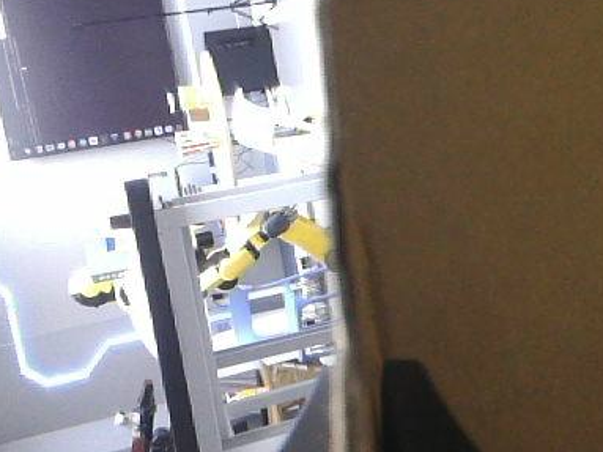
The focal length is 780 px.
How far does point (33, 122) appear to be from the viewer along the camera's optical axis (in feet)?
17.55

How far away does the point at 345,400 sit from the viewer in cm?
10.2

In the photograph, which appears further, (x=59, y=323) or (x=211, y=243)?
(x=59, y=323)

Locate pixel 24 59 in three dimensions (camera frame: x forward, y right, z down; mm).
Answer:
(5244, -1787, -1087)

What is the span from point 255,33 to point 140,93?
89.8cm

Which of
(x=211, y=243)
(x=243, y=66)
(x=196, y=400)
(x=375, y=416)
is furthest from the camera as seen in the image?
(x=243, y=66)

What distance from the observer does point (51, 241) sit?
18.022ft

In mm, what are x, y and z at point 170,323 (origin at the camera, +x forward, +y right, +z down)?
(1842, -300, 226)

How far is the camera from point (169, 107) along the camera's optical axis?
5.46 metres

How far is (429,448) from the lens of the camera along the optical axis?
8.9 centimetres

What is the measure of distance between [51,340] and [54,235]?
746 mm

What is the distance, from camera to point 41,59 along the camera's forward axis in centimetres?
526.1

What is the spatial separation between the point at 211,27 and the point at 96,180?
1.30m

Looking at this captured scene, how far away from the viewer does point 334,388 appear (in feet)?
0.35

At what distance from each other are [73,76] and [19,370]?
2060 mm

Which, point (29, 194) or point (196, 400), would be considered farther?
point (29, 194)

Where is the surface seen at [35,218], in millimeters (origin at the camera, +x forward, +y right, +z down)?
(5440, -1780, -55)

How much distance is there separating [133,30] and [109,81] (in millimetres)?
373

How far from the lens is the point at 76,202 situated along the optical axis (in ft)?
17.89

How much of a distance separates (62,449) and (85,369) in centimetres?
55.9

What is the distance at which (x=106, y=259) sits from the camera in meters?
2.61

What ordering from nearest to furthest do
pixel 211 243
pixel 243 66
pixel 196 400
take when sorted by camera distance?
pixel 196 400, pixel 211 243, pixel 243 66

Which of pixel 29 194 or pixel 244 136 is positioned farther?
pixel 29 194
